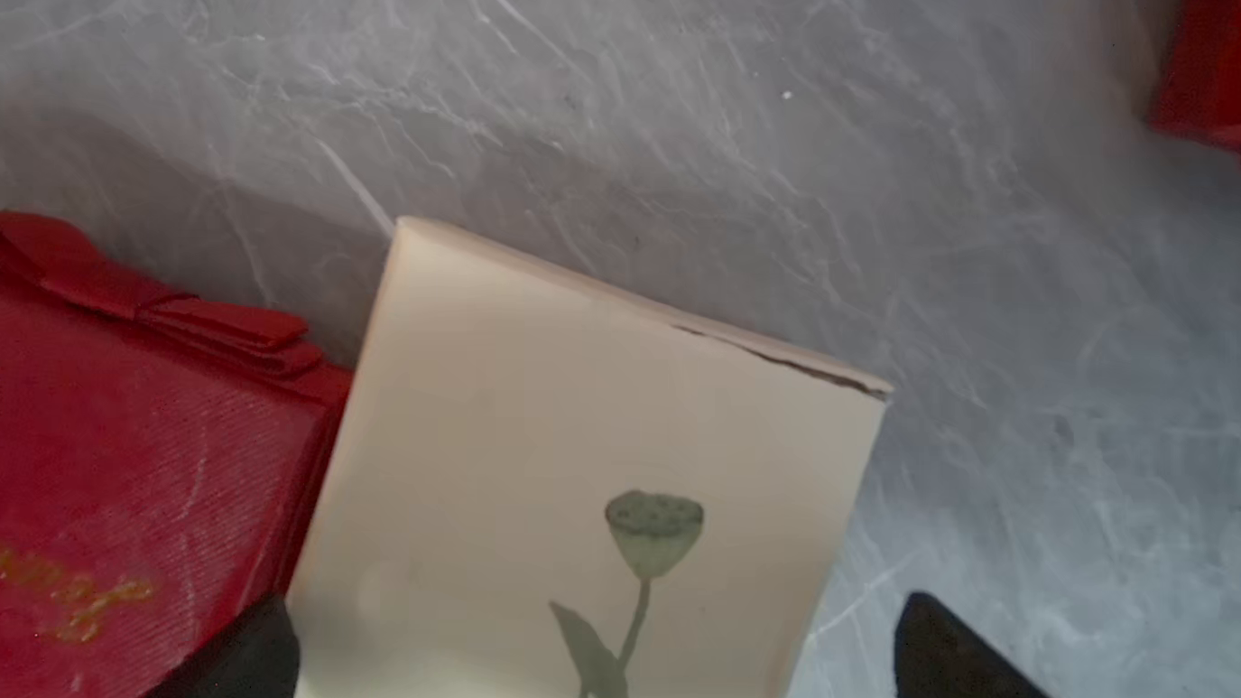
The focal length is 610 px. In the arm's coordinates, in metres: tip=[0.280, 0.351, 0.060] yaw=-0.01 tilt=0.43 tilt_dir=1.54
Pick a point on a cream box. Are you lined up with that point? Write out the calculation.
Cream box: pixel (541, 427)
Spot straight below the gripper: (596, 602)
Error right in the picture ≈ -0.009 m
Error up in the picture ≈ 0.028 m
Picture right, in the arm's axes = (cos(yaw), sin(yaw)) = (cos(-0.01), sin(-0.01)) = (1.000, -0.010)
Picture up, in the arm's axes = (-sin(yaw), cos(yaw)) = (0.010, 1.000)
Move = error right · picture right + error up · picture up = -0.009 · (1.000, -0.010) + 0.028 · (0.010, 1.000) = (-0.009, 0.028) m
Target = tip + move = (0.280, 0.351) + (-0.009, 0.028) = (0.271, 0.379) m
Distance to move = √((-0.009)² + 0.028²) = 0.029 m
Lined up (within 0.02 m)? 0.029 ≥ 0.02, so no
